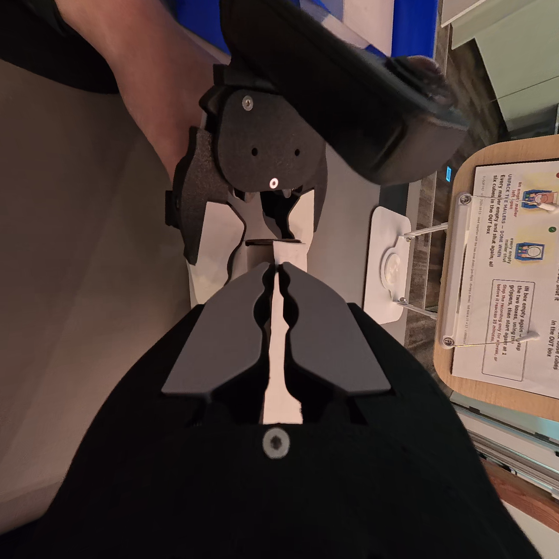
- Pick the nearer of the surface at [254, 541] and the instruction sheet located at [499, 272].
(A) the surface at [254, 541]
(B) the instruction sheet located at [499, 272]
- A
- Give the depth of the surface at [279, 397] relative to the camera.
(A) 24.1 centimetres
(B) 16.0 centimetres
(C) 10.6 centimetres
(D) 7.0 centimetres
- B
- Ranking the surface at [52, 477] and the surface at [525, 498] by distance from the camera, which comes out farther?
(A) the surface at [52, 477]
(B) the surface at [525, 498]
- B
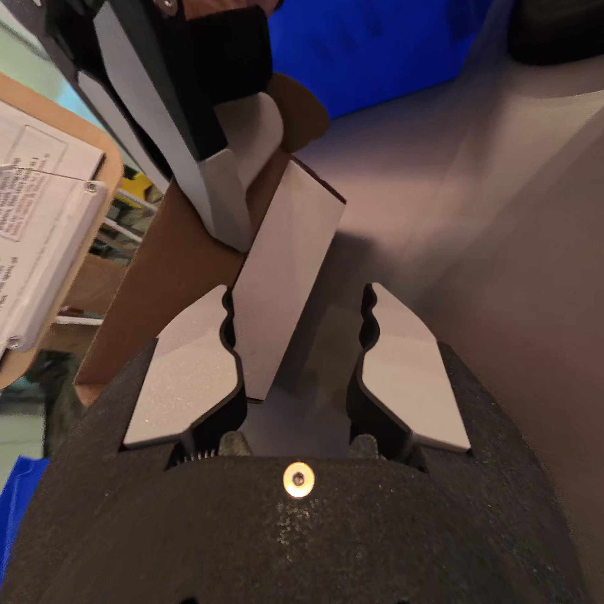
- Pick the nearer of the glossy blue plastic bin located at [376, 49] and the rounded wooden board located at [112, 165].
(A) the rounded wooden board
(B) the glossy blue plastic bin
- B
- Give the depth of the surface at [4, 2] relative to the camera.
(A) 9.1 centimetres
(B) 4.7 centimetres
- A
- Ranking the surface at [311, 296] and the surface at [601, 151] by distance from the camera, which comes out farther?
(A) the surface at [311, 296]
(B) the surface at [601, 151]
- A
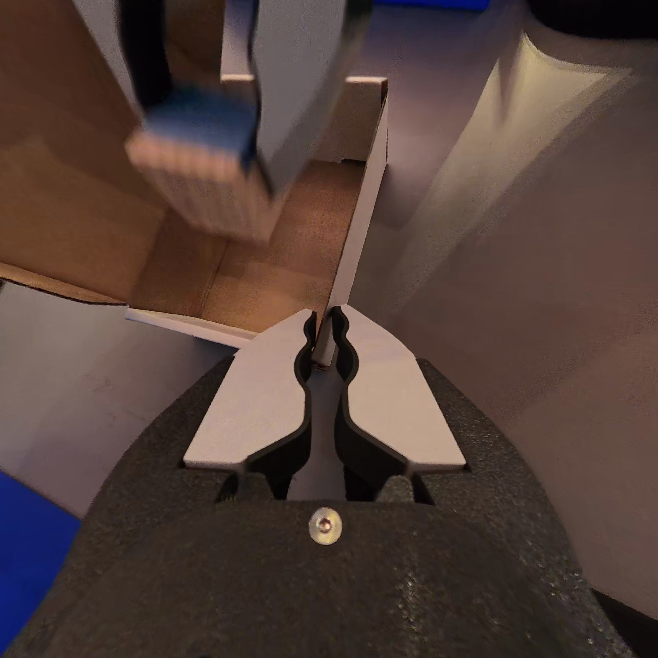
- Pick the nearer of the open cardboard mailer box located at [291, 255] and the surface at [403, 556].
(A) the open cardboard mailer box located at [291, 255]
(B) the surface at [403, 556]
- B
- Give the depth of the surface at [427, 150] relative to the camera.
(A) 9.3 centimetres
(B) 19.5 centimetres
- B
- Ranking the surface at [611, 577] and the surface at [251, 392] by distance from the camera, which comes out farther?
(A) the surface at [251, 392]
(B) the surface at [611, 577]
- B
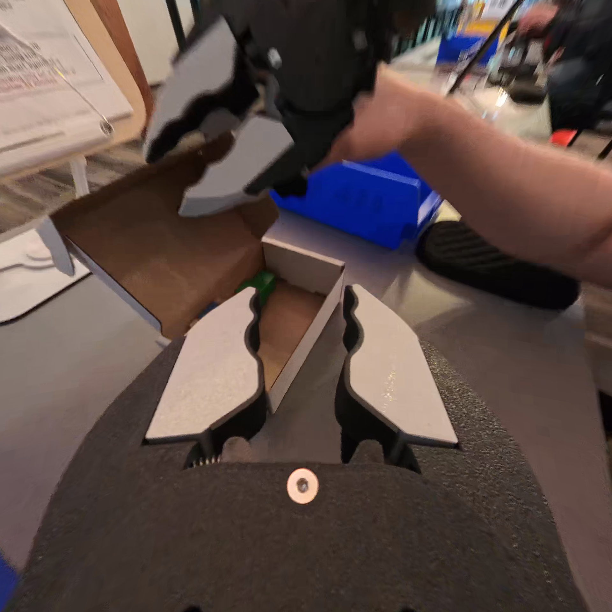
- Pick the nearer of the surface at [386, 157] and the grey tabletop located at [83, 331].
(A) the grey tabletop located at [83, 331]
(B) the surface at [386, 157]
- A
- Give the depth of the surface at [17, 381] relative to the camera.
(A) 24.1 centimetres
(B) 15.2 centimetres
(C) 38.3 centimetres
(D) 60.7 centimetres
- A
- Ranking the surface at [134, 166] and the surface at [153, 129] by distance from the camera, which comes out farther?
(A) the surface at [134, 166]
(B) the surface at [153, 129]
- A
